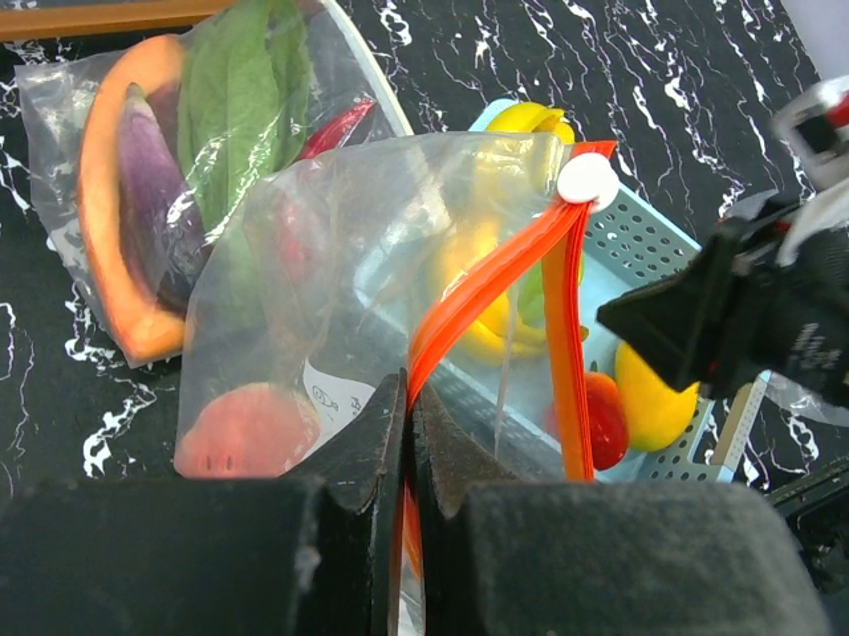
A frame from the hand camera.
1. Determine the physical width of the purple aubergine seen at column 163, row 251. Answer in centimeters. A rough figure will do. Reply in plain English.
Side to side, the width of the purple aubergine seen at column 163, row 251 is about 4 cm.
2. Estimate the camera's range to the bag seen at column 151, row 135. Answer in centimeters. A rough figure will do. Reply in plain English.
From where the picture was taken, the bag seen at column 151, row 135 is about 34 cm away.
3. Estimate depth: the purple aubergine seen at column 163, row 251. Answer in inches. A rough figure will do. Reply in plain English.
The purple aubergine seen at column 163, row 251 is at a depth of 13 in.
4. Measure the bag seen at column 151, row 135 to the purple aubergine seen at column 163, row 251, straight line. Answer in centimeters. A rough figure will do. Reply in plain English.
Straight-line distance, the bag seen at column 151, row 135 to the purple aubergine seen at column 163, row 251: 8 cm.
